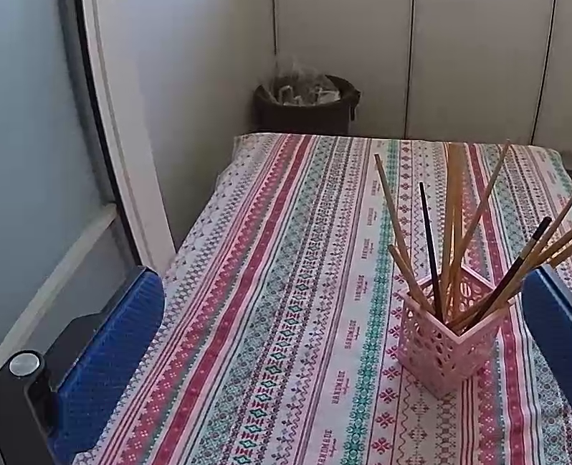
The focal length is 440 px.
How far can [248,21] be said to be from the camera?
1.01m

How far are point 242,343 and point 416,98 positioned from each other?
99.4 cm

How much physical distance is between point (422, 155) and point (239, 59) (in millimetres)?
512

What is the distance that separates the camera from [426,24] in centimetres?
107.0

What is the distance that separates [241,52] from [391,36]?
1.443 ft

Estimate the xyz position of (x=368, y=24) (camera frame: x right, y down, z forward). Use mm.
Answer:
(222, -577, 1117)

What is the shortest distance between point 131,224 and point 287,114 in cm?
68.3

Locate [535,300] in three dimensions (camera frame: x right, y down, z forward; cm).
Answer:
(6.1, 2.0, 9.8)

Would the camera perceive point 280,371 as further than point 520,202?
No

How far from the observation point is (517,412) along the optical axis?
1.206ft

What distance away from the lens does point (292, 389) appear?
1.402 feet

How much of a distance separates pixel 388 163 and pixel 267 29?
2.151ft

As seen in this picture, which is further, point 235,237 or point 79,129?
point 235,237

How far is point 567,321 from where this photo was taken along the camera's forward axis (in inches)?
3.25

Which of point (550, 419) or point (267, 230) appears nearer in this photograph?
point (550, 419)

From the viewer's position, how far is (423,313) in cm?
36.8

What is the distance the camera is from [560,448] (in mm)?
326

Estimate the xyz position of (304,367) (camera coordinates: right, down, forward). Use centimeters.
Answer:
(1.7, 14.2, 45.1)

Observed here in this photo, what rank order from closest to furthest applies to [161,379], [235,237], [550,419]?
[550,419]
[161,379]
[235,237]

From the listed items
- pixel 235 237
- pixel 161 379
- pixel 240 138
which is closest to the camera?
pixel 161 379

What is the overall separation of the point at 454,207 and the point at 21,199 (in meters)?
0.39

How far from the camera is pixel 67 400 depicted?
0.07 m

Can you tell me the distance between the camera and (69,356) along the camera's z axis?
0.08m
